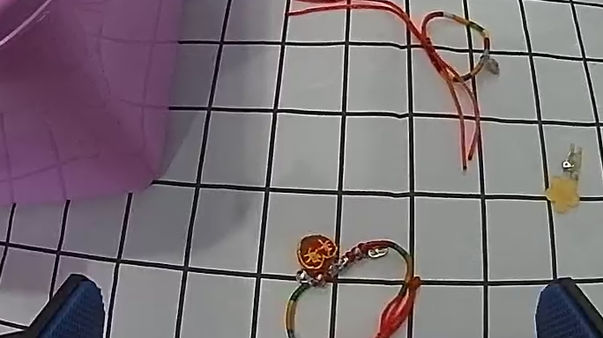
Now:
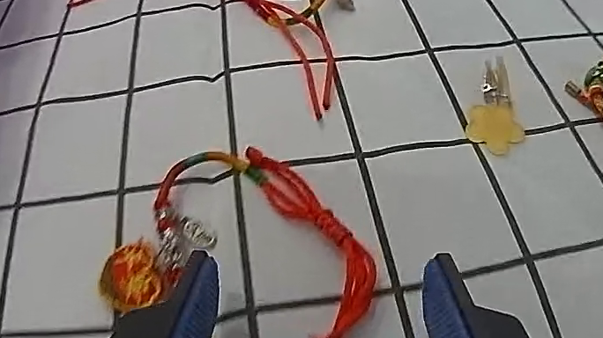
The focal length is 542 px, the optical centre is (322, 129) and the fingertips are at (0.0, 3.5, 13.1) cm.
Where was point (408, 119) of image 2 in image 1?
[515, 177]
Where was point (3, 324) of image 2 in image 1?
[262, 269]
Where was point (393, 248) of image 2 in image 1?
[488, 260]
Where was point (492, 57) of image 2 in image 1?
[576, 141]
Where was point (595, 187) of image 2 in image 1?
out of view
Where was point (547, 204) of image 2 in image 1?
[577, 250]
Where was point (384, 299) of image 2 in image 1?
[479, 287]
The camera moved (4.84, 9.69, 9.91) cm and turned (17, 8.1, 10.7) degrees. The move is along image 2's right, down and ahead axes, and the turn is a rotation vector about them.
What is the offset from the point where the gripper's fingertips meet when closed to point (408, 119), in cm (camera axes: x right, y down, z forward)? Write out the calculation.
Same point in image 1: (515, 177)
Lens distortion: small
Without the rotation = (515, 177) rotated by (-17, -8.1, -10.7) degrees = (462, 310)
Shift in y = 310 - 119 = 191 px
Pixels from centre = 310 - 129 = 181 px
Depth = (focal length * move down - pixels from centre * move ahead) / shift = (542 * 9.69 - 181 * 9.91) / 191 = (5251.98 - 1793.71) / 191 = 3458.27 / 191 = 18.1 cm
Right of the camera = (x - centre x) * depth / focal length = (408 - 322) * 18.1 / 542 = 2.9 cm
Down from the camera = (y - centre y) * depth / focal length = (119 - 129) * 18.1 / 542 = -0.3 cm
From the fingertips = (right, down, depth) - fingertips = (2.9, -0.3, 18.1) - (0.0, 3.5, 13.1) = (2.9, -3.8, 5.0) cm
Would closing now pinch that exact spot? no
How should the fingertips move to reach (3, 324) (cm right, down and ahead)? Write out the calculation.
Same point in image 1: (262, 269)
Lens distortion: too large to triangulate
Depth by eye ~ 13.0 cm
Right of the camera ~ -9.3 cm
Down from the camera ~ 5.7 cm
From the fingertips = (right, down, depth) - fingertips = (-9.3, 5.7, 13.0) - (0.0, 3.5, 13.1) = (-9.3, 2.2, -0.1) cm
Would closing now pinch that exact spot? no
